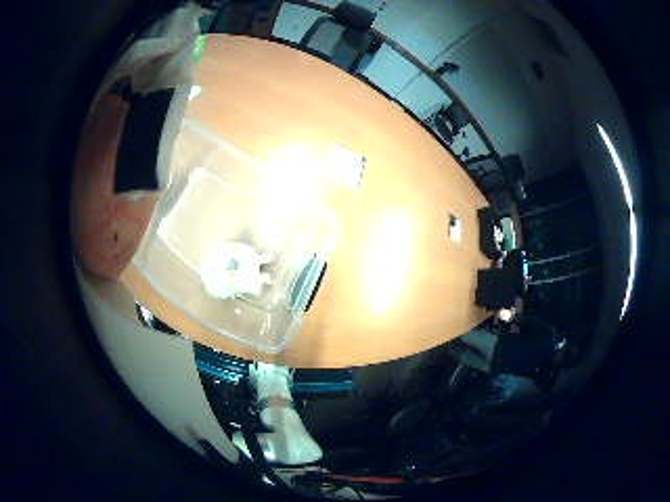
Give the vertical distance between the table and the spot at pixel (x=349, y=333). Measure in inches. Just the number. 0.0
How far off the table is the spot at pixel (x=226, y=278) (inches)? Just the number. 2.5
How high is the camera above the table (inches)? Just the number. 18.4
